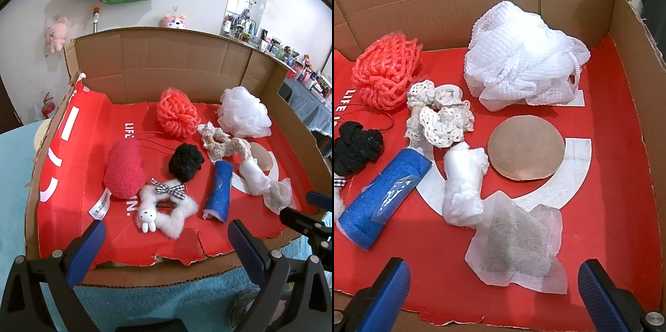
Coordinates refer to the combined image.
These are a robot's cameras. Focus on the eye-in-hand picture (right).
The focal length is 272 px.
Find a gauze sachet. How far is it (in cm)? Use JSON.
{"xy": [517, 244], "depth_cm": 14.6}
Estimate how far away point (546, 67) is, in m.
0.167
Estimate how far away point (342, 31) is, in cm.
24.0
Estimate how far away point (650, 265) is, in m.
0.125
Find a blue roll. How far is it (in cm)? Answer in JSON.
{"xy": [387, 197], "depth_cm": 16.8}
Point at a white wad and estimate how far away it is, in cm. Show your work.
Pixel: (463, 184)
Edges: (460, 226), (467, 144)
Size in the image = √((467 − 460)² + (226 − 144)²) = 82 px
Actual size ≈ 5.1 cm
Depth = focal length × actual size ÷ size in the image = 272 × 5.1 ÷ 82 = 16.9 cm
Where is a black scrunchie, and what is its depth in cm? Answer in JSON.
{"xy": [356, 148], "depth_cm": 17.7}
